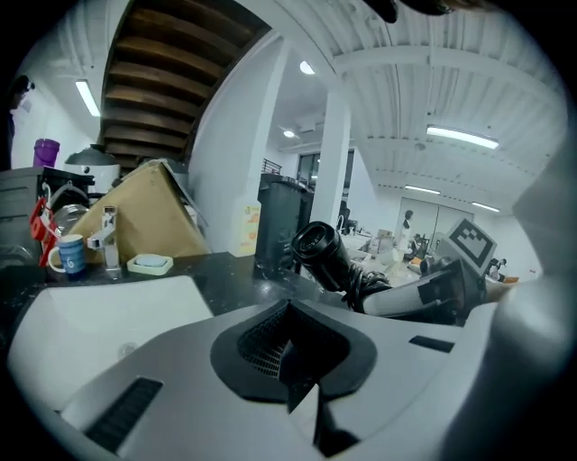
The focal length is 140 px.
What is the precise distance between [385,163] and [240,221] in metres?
4.095

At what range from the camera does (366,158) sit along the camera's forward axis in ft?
9.092

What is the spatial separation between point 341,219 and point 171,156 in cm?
283.4

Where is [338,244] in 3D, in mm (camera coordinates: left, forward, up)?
(-64, 166, -16)

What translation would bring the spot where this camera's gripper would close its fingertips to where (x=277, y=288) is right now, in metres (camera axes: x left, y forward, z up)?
(0.036, 0.237, -0.098)

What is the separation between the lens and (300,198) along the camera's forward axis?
1388 mm

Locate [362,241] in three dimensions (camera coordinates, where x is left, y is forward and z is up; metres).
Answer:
(-1.202, 2.017, -0.157)

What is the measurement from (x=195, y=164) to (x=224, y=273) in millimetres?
1869

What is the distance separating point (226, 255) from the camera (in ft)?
1.625

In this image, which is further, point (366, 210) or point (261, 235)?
point (366, 210)

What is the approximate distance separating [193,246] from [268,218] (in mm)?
670

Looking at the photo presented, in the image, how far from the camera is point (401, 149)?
78.67 inches

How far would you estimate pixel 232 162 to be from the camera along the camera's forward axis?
88.5 centimetres

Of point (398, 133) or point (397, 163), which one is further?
point (397, 163)

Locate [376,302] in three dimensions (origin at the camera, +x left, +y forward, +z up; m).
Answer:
(-0.095, 0.121, -0.076)

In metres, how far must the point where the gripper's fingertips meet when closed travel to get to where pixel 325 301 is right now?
0.257

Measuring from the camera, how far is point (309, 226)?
7.73 inches

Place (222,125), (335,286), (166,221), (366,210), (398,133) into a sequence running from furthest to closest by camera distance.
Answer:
(366,210), (398,133), (222,125), (166,221), (335,286)

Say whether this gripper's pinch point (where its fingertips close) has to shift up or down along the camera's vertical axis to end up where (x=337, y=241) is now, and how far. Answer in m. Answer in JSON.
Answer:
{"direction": "up", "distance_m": 0.041}

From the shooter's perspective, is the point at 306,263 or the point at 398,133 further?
the point at 398,133

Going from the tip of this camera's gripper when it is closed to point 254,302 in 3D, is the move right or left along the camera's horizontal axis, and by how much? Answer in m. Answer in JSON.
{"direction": "left", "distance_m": 0.080}

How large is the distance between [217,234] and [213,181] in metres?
0.488

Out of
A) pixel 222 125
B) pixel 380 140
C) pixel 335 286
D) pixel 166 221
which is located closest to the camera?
pixel 335 286

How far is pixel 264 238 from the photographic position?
42.48 inches

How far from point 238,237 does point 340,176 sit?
125.5 centimetres

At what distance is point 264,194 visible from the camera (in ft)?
3.442

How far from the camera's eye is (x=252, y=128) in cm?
74.7
